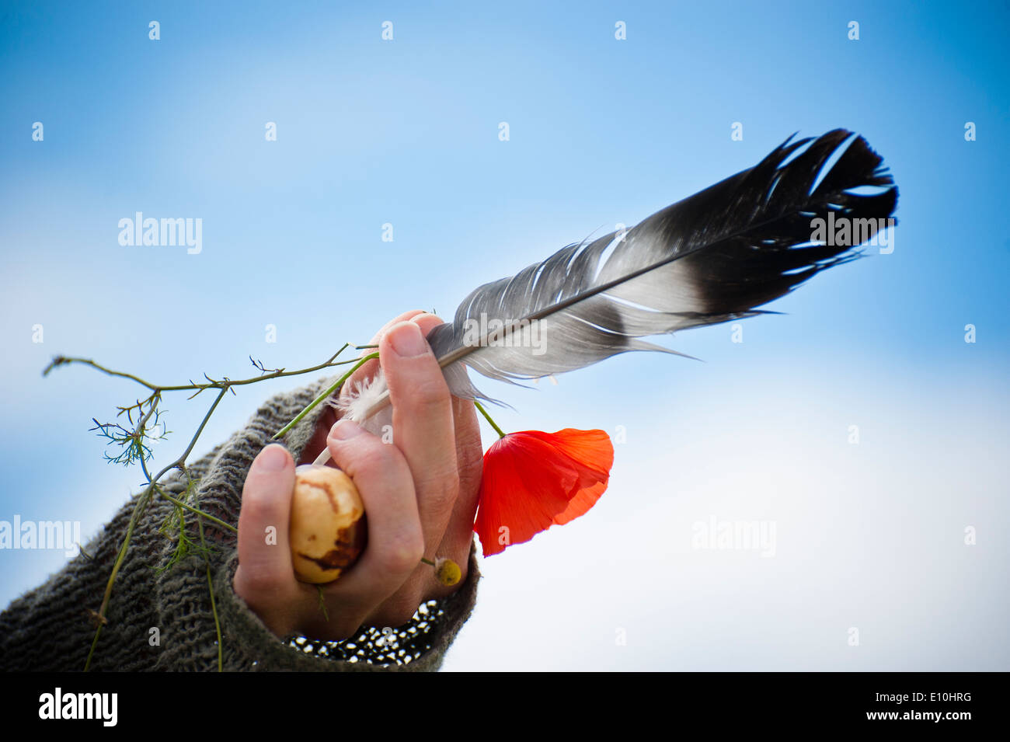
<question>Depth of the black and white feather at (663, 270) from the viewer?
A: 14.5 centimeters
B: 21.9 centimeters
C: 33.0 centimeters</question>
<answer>B</answer>
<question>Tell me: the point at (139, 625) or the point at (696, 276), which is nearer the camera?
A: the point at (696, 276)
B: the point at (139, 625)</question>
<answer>A</answer>
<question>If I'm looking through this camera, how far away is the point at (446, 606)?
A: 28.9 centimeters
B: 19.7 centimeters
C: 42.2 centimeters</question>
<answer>A</answer>
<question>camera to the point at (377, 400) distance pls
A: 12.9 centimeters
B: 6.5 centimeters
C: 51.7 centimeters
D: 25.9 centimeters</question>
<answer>D</answer>
